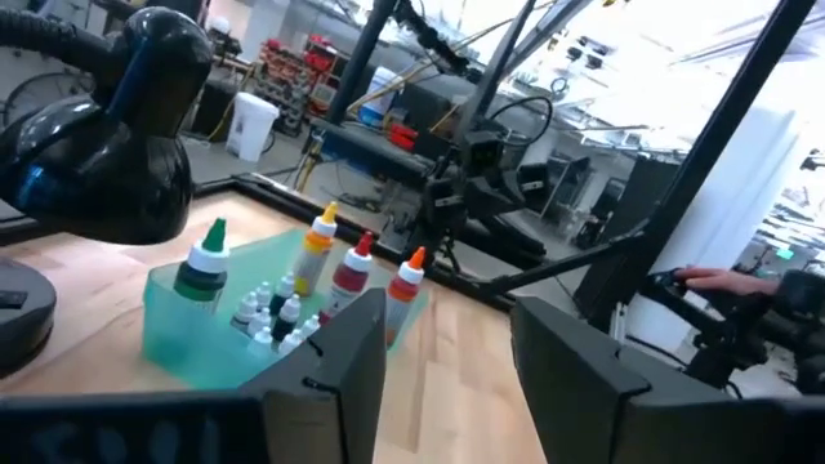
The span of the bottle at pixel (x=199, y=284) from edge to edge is 2.9 cm.
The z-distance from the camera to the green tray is 32.2 cm.
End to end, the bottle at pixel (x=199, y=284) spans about 7.1 cm.
